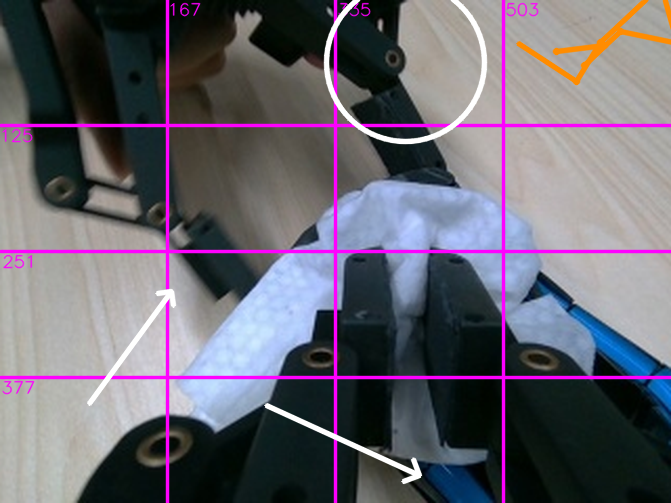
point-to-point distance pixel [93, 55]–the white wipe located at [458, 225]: 4.4 in.
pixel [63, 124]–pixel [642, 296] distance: 7.0 in.
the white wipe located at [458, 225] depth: 3.5 in.
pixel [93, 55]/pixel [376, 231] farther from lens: Pixel [93, 55].
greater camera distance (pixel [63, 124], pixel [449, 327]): Pixel [63, 124].
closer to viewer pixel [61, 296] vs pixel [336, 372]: Pixel [336, 372].
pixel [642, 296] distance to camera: 5.6 in.
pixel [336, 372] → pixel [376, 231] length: 1.4 in.
